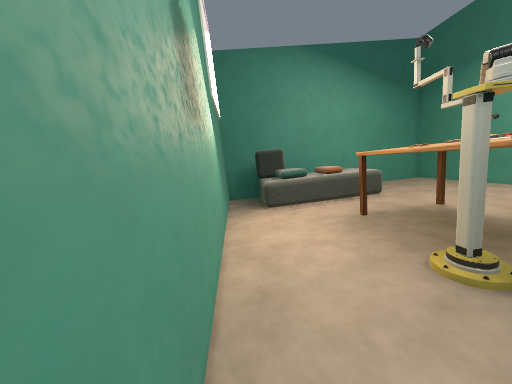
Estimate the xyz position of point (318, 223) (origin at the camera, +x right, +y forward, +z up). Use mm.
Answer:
(707, 2247, -356)

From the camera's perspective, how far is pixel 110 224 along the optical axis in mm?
318

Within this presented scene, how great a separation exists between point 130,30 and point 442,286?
1.69 meters

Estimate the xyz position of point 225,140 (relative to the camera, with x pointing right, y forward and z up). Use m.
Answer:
(-0.615, 4.004, 1.038)

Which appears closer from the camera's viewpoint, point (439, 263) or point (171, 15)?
point (171, 15)

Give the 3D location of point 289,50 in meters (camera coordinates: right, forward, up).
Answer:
(0.655, 3.885, 2.766)

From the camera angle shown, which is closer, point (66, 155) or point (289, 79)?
point (66, 155)

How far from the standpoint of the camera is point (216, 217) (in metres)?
1.67

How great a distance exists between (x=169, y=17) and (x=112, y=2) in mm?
623

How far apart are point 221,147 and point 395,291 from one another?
3.23 meters

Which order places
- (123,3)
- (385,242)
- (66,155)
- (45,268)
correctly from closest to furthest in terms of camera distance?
(45,268) < (66,155) < (123,3) < (385,242)

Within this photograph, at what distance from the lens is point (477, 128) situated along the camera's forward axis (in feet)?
3.30

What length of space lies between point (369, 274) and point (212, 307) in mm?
962

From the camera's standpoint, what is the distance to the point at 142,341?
36.7 centimetres

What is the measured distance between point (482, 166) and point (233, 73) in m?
3.89

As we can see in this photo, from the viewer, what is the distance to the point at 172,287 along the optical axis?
0.54 meters

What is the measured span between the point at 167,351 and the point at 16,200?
0.46 metres

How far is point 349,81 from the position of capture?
409.2 centimetres

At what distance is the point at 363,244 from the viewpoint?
163.8 centimetres

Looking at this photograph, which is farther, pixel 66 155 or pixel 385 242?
pixel 385 242

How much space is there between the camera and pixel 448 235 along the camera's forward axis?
1.63 m

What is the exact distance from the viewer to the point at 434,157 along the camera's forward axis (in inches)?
161.69

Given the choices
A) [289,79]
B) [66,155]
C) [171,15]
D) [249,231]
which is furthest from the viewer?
[289,79]
